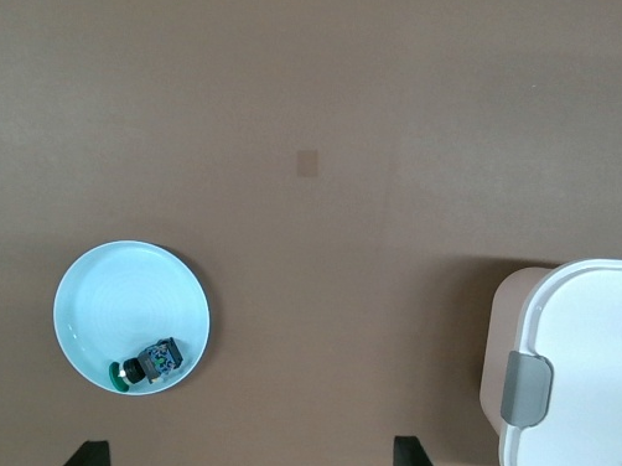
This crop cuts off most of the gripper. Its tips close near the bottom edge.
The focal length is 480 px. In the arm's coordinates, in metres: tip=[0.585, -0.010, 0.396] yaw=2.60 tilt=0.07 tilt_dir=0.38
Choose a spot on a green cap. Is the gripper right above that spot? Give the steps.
Green cap: at (146, 363)
Where the gripper would land: (290, 272)
Offset right in the image ≈ -0.166 m
Offset up in the image ≈ -0.100 m
Image right, in the arm's axes = (cos(yaw), sin(yaw)) = (cos(2.60), sin(2.60)) = (-0.857, 0.516)
Image up, in the arm's axes = (-sin(yaw), cos(yaw)) = (-0.516, -0.857)
Move = offset right * image right + offset up * image up = -0.166 * (-0.857, 0.516) + (-0.100) * (-0.516, -0.857) = (0.194, 0.000) m
Goal = tip + move = (0.585, -0.010) + (0.194, 0.000) = (0.779, -0.010) m
Distance to move = sqrt(0.194^2 + 0.000^2) = 0.194 m
Lined up (within 0.02 m)? 0.194 >= 0.02, so no
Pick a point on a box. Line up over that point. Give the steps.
Box: at (591, 387)
Where the gripper would land: (290, 272)
Offset right in the image ≈ 0.266 m
Offset up in the image ≈ -0.081 m
Image right, in the arm's axes = (cos(yaw), sin(yaw)) = (cos(2.60), sin(2.60)) = (-0.857, 0.516)
Image up, in the arm's axes = (-sin(yaw), cos(yaw)) = (-0.516, -0.857)
Move = offset right * image right + offset up * image up = 0.266 * (-0.857, 0.516) + (-0.081) * (-0.516, -0.857) = (-0.186, 0.207) m
Goal = tip + move = (0.585, -0.010) + (-0.186, 0.207) = (0.399, 0.197) m
Distance to move = sqrt((-0.186)^2 + 0.207^2) = 0.278 m
Lined up before the move (within 0.02 m)? 0.278 >= 0.02, so no
